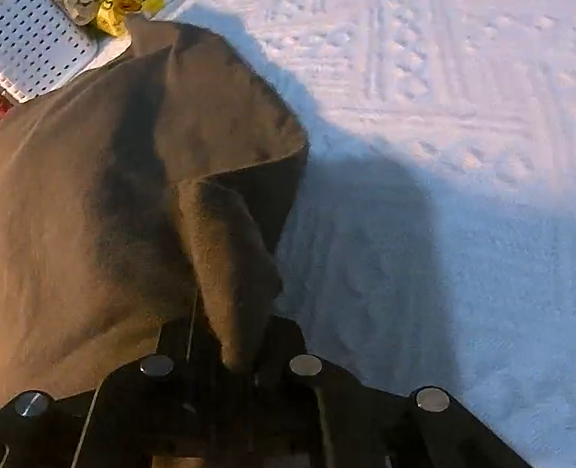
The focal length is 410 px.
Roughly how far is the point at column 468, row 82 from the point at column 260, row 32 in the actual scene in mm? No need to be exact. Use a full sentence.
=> As the crow flies, the point at column 468, row 82 to the point at column 260, row 32 is 128 millimetres.
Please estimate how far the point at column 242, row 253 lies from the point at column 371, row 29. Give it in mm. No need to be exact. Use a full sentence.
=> The estimated distance from the point at column 371, row 29 to the point at column 242, row 253 is 125 millimetres.
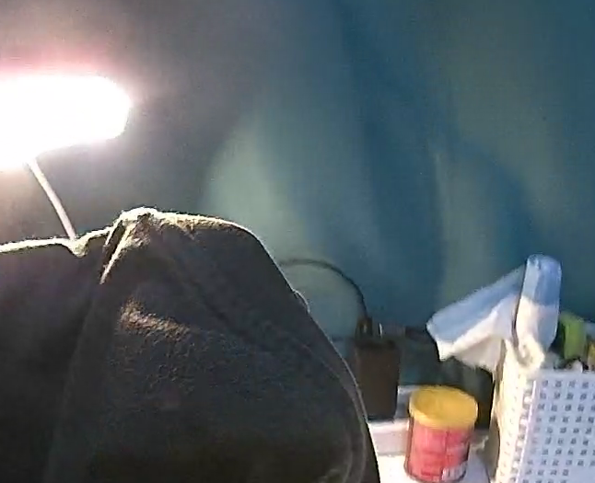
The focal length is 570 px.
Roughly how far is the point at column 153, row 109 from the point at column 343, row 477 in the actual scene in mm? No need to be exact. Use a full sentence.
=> As the crow flies, the point at column 153, row 109 to the point at column 343, row 477 is 408 millimetres.
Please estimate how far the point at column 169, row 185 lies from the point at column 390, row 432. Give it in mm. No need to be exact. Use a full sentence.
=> The estimated distance from the point at column 390, row 432 to the point at column 169, row 185 is 280 millimetres.
